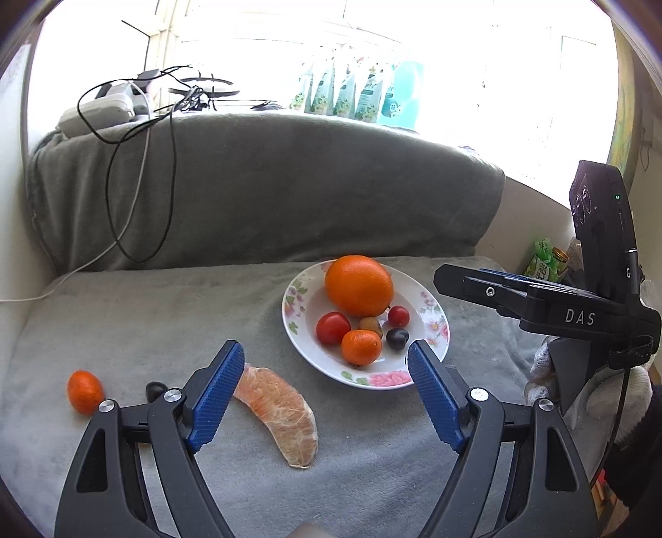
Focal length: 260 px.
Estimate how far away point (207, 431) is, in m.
0.065
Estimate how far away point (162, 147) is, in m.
0.219
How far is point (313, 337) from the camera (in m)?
0.237
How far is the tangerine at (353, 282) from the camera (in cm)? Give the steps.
Real size ≈ 7.3 cm
Edge pixels: (328, 268), (389, 303)
Apparent size = √((389 − 328)² + (303 − 268)²) = 70 px
Distance = focal length × real size / apparent size = 260 × 7.3 / 70 = 27.1 cm
